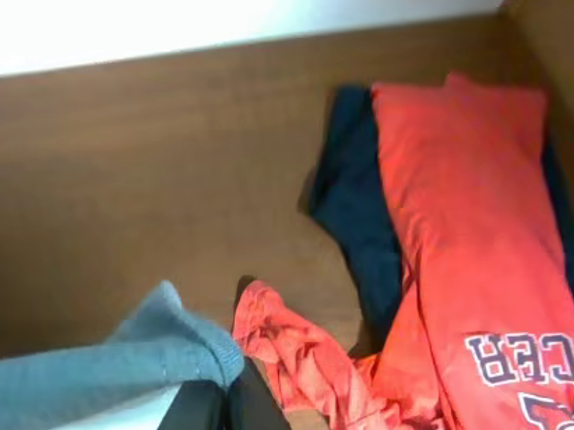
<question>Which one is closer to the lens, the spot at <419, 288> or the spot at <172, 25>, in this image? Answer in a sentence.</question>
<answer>The spot at <419, 288> is closer to the camera.</answer>
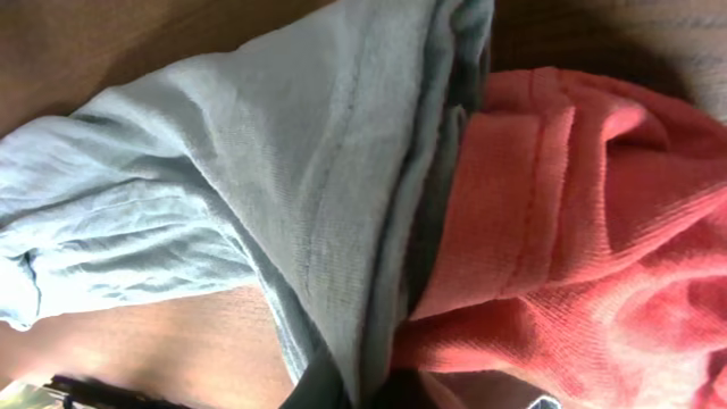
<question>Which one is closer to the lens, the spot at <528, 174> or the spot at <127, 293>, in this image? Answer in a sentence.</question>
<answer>The spot at <528, 174> is closer to the camera.</answer>
